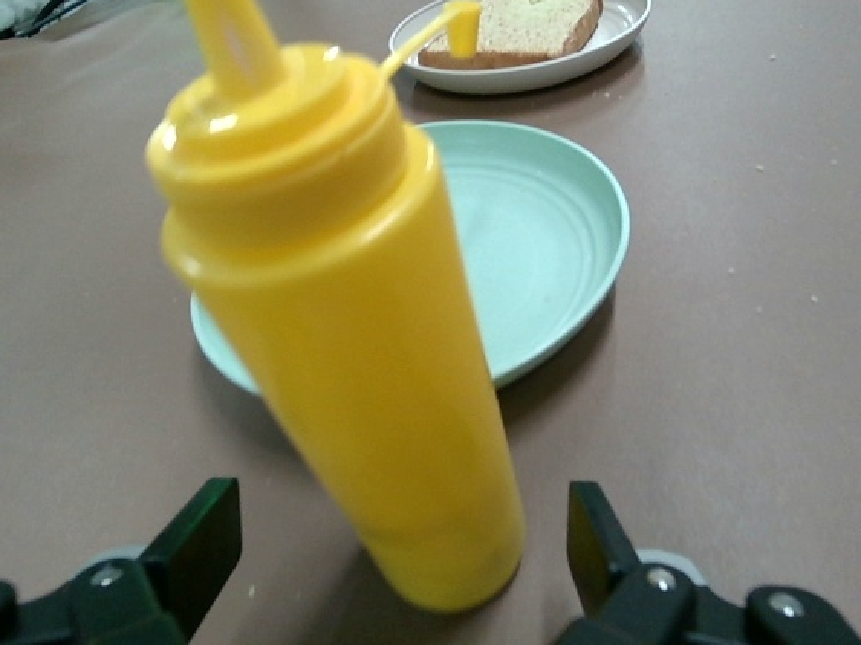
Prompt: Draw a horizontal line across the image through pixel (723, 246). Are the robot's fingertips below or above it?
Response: Below

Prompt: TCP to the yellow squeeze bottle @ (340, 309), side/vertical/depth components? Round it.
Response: Left: 0 inches, up: 3 inches and back: 3 inches

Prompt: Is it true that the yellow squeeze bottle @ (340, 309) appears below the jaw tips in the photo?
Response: No

